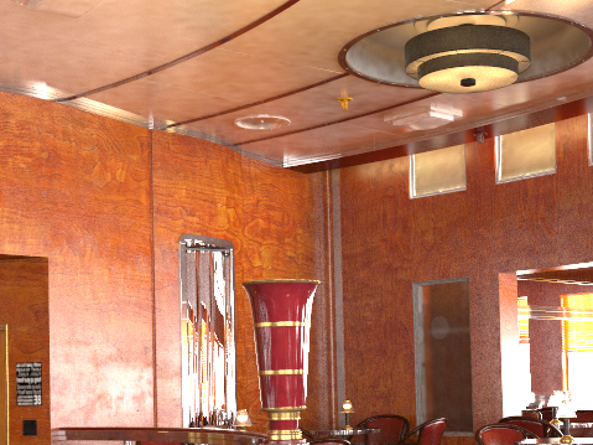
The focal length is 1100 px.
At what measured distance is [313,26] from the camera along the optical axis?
6.54 m

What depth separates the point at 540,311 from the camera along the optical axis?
33.5ft

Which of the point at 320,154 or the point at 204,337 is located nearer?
the point at 204,337

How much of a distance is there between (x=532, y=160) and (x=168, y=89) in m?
3.37

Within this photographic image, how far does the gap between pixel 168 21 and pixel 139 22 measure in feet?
0.56

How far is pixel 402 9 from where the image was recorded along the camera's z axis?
246 inches

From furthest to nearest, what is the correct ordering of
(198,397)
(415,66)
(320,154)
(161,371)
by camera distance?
(320,154), (198,397), (161,371), (415,66)

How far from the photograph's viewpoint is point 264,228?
10.1 meters

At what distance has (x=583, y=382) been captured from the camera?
417 inches

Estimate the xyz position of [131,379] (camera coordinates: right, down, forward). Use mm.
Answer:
(-1246, 1192, 8315)

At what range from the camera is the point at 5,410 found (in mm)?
7780

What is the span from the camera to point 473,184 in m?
9.91

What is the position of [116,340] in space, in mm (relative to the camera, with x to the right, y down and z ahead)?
(-1337, 880, 8221)

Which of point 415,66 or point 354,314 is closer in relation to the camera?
point 415,66

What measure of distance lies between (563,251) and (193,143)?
10.5ft

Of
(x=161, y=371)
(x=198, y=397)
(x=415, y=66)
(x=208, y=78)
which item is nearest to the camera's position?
(x=415, y=66)

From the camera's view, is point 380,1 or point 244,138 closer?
point 380,1

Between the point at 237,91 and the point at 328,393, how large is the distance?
12.8 feet

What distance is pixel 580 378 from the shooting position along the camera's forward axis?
34.7 feet

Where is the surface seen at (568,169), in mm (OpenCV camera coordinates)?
(2270, -444, 9125)

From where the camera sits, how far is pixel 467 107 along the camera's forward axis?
8.47m

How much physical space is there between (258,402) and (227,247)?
4.73 ft

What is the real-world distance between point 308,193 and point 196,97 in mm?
2904
